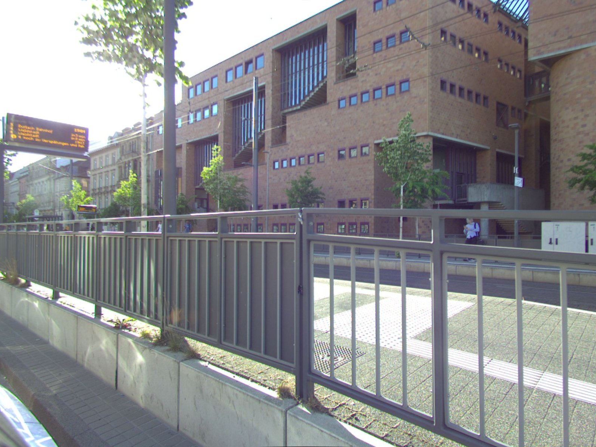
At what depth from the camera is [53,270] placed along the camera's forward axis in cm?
470

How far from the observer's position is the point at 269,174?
38804mm

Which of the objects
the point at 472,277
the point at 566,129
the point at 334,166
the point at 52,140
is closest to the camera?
the point at 52,140

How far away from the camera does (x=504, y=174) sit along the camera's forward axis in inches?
1405

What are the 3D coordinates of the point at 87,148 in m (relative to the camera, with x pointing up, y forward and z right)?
(1.82, 9.43, -5.24)

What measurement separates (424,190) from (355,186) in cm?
761

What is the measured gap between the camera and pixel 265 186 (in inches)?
1545

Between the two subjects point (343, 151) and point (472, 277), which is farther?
point (343, 151)

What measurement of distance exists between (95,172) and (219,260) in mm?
66135

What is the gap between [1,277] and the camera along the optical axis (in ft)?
21.6

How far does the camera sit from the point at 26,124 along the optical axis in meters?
8.50

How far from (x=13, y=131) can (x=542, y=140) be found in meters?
46.8

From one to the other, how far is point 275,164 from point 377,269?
90.4 ft

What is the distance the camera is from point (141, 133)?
582cm

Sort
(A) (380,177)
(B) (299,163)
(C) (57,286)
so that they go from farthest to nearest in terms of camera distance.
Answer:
(B) (299,163), (A) (380,177), (C) (57,286)

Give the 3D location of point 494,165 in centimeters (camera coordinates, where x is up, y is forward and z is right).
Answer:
(495, 3229, 1737)

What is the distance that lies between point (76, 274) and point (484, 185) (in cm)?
3018

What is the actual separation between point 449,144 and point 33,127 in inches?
1138

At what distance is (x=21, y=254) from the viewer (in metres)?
5.94

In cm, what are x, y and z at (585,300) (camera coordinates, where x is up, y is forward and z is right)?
(-147, 715, 565)

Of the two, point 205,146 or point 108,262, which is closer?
point 108,262

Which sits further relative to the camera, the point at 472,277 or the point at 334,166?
the point at 334,166

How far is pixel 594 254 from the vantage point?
10.9 meters
